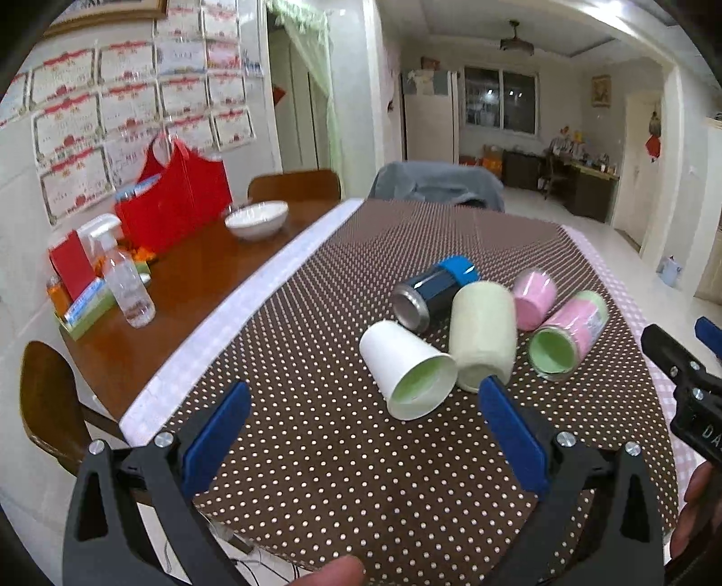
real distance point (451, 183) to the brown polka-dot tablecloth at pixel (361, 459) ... 97.1cm.
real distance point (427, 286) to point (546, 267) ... 31.5cm.
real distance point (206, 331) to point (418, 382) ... 30.9cm.
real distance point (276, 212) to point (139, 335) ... 45.5cm.
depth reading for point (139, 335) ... 37.2cm.
